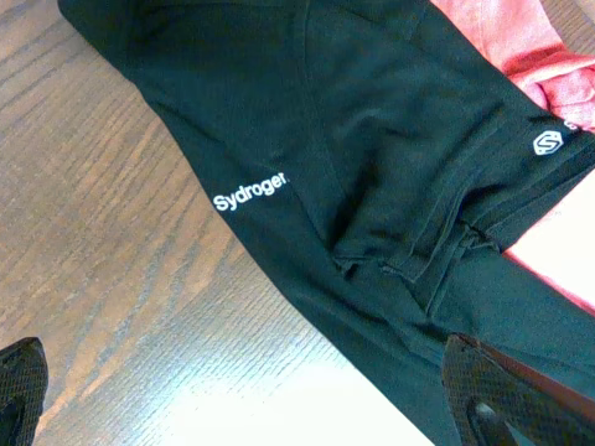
By how much, and which way, is the black fabric garment at (381, 161) off to the side of the gripper?
right 10.1 centimeters
Along the gripper's forward direction, how far do the fingertips have left to the black fabric garment at (381, 161)?
21.3 centimeters
Under 20 centimeters from my fingertips to the red-pink cloth at (564, 79)? Write 1 for yes and 0 for no.
0
